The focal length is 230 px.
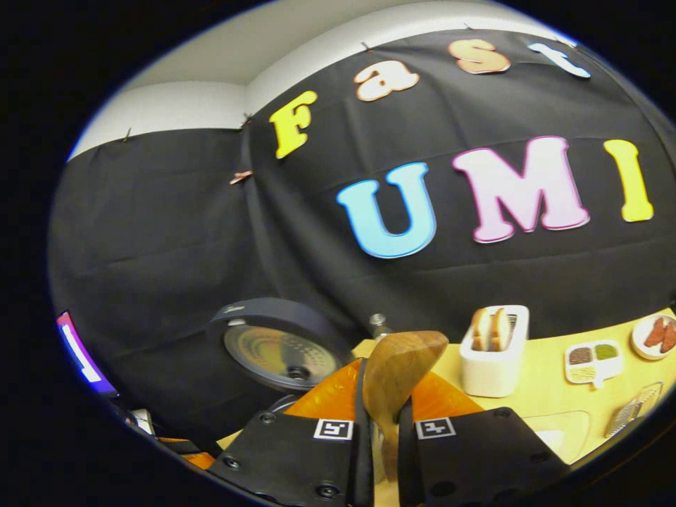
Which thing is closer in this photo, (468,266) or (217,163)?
(468,266)

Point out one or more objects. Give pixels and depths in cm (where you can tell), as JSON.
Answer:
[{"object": "wooden spoon", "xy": [396, 373], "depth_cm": 7.7}, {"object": "raised lid", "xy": [278, 353]}, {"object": "small divided dish", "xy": [593, 360]}, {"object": "chopstick holder", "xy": [495, 358], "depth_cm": 28.6}]

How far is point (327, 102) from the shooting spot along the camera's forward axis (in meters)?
0.719

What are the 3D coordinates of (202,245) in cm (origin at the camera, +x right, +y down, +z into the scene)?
(-76.8, -5.5, 109.7)

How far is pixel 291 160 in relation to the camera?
0.845 metres

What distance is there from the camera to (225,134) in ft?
3.334

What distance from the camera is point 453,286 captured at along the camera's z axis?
609 millimetres

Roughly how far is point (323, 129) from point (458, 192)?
572 mm

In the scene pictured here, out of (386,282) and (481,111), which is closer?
(481,111)

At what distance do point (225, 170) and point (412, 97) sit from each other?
994 mm

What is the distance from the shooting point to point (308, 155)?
0.807 meters

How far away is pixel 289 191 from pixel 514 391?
3.415 ft

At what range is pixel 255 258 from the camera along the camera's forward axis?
100.9cm

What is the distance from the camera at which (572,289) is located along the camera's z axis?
1.221 feet

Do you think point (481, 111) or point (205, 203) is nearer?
point (481, 111)

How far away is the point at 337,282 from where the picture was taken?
84.1 centimetres

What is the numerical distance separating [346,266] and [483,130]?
0.693 meters

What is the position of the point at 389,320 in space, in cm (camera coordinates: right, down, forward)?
(17.8, 27.7, 76.7)
